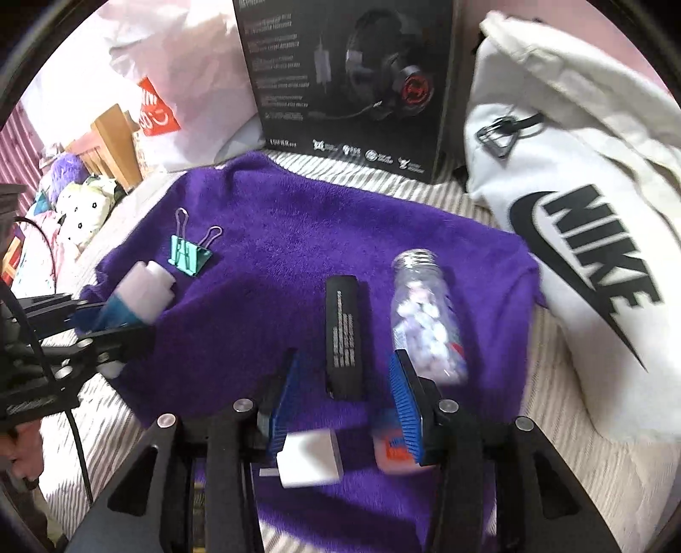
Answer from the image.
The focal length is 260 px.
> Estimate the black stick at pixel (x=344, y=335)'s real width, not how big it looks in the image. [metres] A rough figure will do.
about 0.02 m
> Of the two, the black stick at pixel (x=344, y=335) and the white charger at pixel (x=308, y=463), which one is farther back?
the black stick
